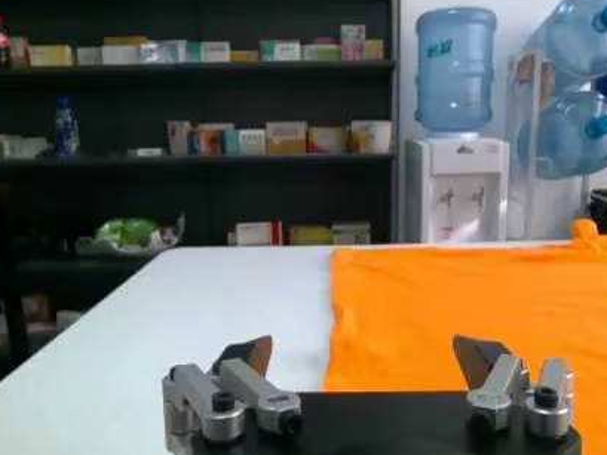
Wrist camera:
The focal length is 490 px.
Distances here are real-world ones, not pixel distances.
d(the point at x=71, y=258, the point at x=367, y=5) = 1.43 metres
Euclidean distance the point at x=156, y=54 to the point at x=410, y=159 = 0.93 metres
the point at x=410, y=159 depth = 1.71 metres
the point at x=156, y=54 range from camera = 1.69 metres
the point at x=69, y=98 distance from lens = 1.94 metres
